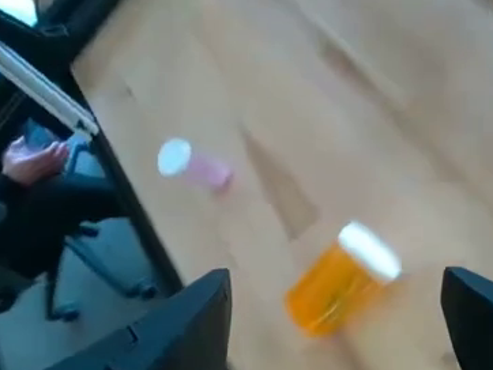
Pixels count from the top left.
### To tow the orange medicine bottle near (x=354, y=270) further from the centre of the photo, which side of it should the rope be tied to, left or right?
right

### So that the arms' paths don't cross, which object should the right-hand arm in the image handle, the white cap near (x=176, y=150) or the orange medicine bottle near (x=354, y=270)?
the orange medicine bottle

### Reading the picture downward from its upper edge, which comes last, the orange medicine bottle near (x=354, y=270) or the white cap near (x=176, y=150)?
the orange medicine bottle

